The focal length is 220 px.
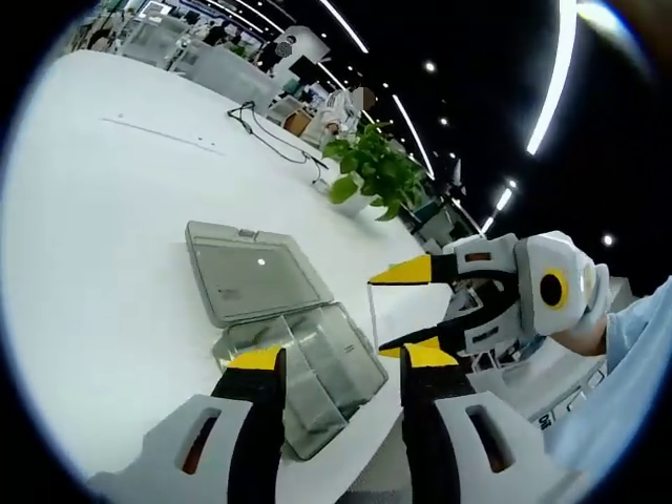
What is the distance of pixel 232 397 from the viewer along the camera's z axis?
0.061 m

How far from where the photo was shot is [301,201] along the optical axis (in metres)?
0.554

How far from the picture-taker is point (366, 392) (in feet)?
0.664

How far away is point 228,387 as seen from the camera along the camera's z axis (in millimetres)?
66

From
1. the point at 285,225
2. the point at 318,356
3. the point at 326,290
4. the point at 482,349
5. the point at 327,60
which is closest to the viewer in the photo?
the point at 482,349

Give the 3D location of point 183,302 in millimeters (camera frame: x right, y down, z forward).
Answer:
(-148, 49, 165)

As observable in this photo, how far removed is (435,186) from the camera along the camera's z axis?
220.5cm

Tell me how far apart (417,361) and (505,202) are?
548.2 cm

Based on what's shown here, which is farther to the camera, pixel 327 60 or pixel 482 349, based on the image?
pixel 327 60

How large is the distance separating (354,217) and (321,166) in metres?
0.374

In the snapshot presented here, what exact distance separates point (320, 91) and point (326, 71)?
63.2 centimetres

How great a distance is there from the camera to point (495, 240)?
0.153 metres

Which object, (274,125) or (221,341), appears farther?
(274,125)

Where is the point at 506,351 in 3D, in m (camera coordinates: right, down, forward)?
(2.086, 1.267, 2.006)

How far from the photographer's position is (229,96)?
2.542 feet

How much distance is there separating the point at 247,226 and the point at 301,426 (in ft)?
0.920

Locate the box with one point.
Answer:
(314,366)

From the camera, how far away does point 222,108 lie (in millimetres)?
592
